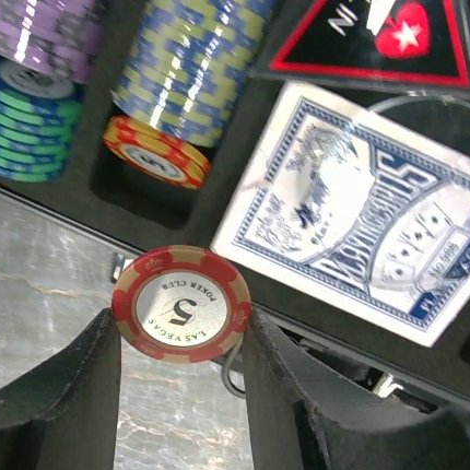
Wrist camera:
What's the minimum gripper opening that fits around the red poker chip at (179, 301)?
roughly 39 millimetres
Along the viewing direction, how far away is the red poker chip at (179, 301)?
roughly 132 millimetres
